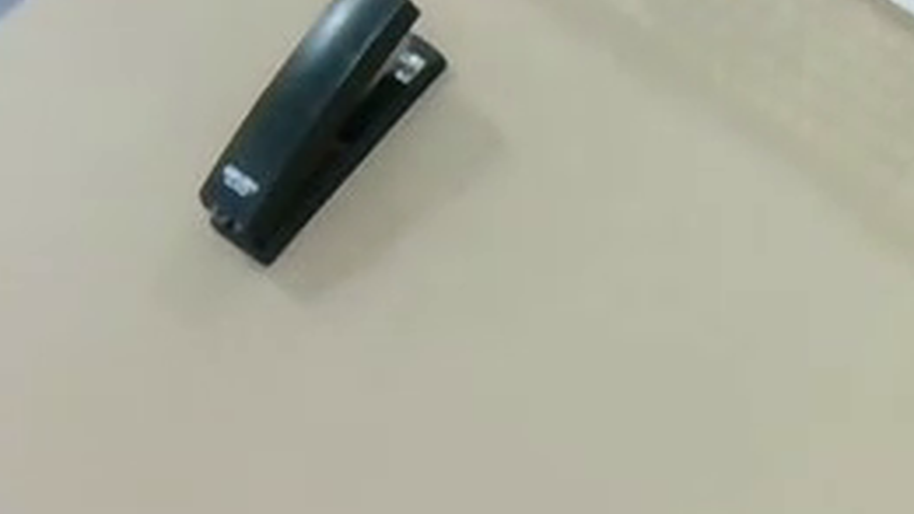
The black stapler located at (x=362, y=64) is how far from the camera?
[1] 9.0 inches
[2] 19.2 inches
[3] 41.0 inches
2
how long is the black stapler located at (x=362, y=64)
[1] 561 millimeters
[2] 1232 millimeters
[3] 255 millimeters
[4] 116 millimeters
4
